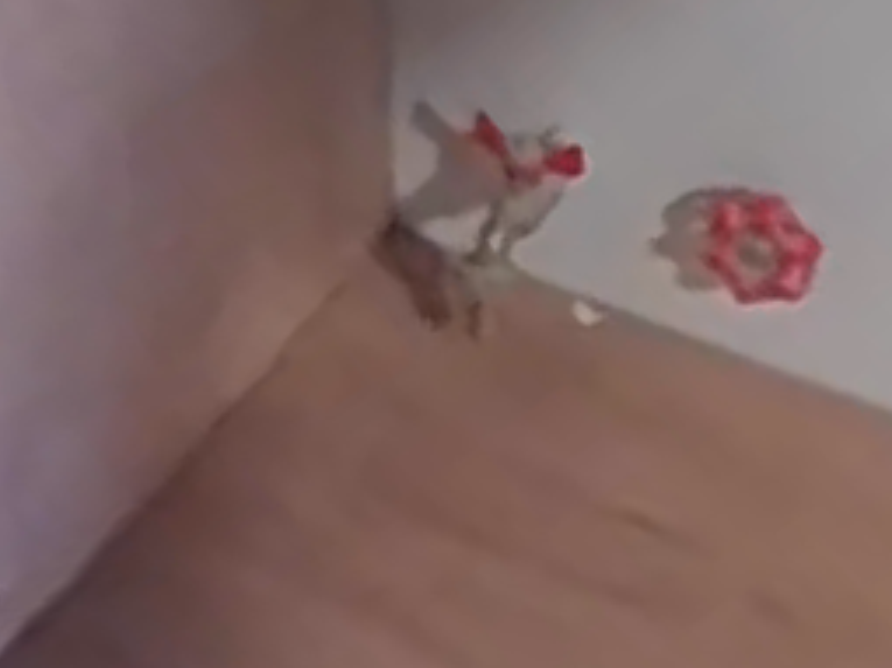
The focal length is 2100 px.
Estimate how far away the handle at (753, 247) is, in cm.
86.3
